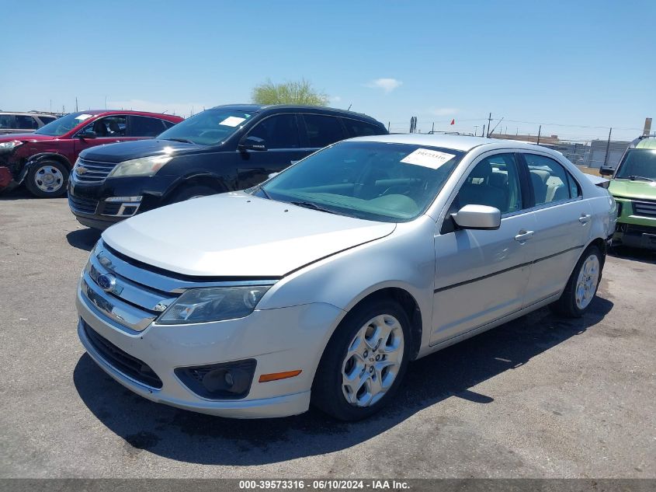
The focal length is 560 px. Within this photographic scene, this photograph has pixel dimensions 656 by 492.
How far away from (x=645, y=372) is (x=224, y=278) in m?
3.46

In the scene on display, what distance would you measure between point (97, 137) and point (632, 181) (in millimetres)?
9645

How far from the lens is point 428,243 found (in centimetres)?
354

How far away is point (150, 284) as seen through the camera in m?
2.92

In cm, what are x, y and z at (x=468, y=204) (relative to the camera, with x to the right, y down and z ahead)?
(97, -29, 390)

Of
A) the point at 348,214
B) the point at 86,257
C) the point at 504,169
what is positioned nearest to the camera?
the point at 348,214

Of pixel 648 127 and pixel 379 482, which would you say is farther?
pixel 648 127

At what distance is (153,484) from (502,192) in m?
3.19

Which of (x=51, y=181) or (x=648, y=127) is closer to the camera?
(x=51, y=181)

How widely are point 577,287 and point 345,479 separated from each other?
137 inches

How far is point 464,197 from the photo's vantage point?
3939 mm

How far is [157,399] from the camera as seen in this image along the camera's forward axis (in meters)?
2.89

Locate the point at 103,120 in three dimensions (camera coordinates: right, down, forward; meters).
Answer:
(-4.32, -2.41, 10.84)

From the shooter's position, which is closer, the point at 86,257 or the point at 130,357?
the point at 130,357

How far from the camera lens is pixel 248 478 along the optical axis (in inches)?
107

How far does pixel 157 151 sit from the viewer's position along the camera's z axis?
6.67 meters

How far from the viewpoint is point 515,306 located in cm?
442

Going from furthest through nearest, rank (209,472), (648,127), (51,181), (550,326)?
(648,127)
(51,181)
(550,326)
(209,472)

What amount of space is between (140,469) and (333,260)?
141cm

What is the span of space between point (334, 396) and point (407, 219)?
1.22m

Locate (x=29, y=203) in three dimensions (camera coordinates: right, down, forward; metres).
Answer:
(-5.32, -0.76, 10.03)

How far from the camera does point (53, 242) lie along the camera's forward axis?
7.04 m

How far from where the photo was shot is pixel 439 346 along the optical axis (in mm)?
3811
